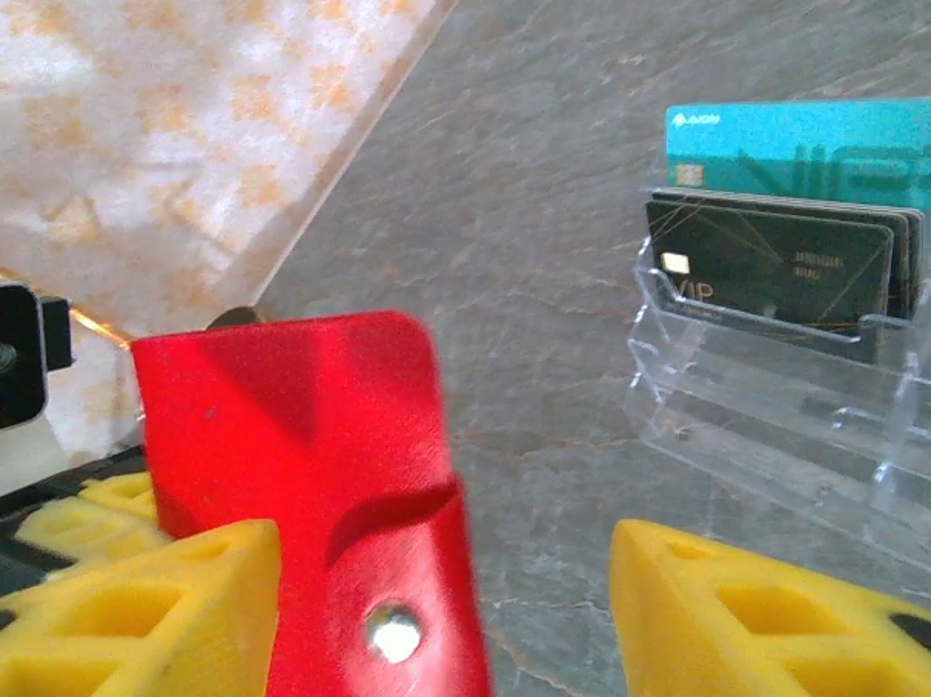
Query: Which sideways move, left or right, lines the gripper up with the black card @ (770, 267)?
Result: Right
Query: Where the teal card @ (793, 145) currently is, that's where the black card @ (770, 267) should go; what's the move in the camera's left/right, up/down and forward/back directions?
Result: Right 0.3 cm, up 4.1 cm, back 1.0 cm
